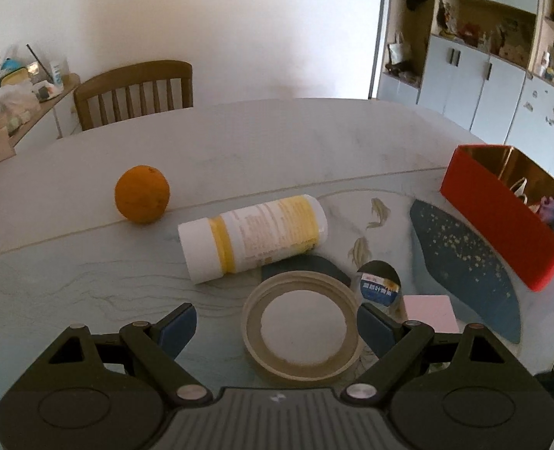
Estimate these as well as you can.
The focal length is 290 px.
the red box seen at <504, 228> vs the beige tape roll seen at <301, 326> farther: the red box
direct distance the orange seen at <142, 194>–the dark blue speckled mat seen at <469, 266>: 306 mm
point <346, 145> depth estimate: 391 mm
